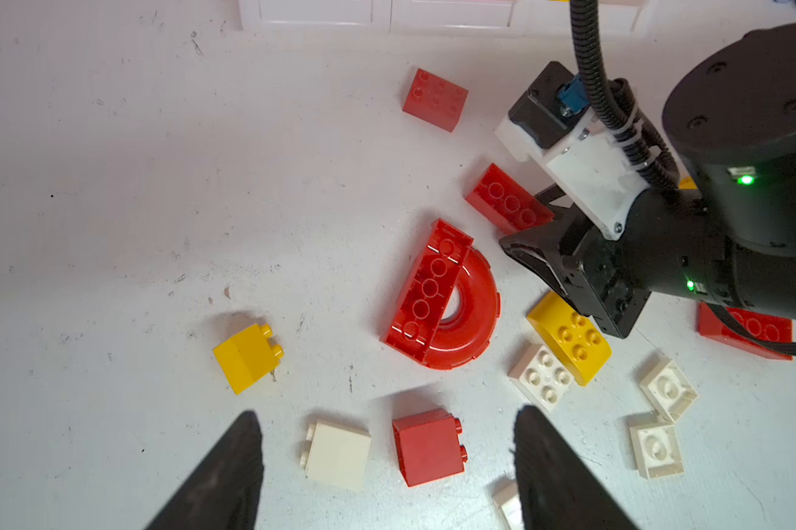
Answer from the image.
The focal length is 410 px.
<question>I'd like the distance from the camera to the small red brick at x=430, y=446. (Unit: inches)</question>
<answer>About 10.5in.</answer>
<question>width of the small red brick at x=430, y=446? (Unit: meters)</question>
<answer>About 0.041m.</answer>
